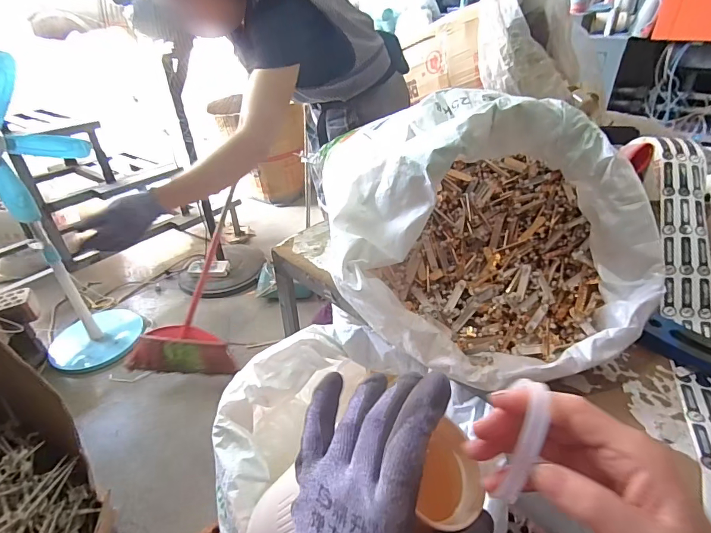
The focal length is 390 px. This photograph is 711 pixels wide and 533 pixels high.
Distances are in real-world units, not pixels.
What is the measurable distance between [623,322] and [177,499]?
46.45 inches

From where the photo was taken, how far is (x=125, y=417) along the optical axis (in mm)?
1332

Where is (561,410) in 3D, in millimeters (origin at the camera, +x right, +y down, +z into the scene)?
(107, 74, 204)

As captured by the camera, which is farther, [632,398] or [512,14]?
[512,14]

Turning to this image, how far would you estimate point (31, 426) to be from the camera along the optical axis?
85.5cm

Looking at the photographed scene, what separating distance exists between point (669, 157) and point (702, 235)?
13.5 centimetres

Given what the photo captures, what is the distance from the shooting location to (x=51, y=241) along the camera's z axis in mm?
1425

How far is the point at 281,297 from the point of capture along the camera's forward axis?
2.714ft

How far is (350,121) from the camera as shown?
1226 millimetres

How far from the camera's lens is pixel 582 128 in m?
0.471

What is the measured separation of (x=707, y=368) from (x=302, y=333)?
0.523 m

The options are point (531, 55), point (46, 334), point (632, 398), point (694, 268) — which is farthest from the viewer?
point (46, 334)

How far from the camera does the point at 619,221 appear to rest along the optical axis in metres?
0.464

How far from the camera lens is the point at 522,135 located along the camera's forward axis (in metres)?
0.483

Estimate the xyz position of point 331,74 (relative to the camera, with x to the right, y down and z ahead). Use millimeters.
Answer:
(-62, -498, 1024)

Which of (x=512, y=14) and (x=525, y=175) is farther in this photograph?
(x=512, y=14)

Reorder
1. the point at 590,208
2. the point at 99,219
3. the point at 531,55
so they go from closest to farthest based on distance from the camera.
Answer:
the point at 590,208
the point at 99,219
the point at 531,55

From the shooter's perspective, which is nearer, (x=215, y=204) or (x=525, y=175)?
(x=525, y=175)

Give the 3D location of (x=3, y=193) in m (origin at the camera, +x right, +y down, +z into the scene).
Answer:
(-1.055, -0.218, 1.184)

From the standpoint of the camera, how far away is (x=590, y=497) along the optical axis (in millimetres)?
179

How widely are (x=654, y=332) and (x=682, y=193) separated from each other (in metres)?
0.235

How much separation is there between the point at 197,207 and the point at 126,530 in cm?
137.8

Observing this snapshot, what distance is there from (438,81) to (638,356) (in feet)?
4.461
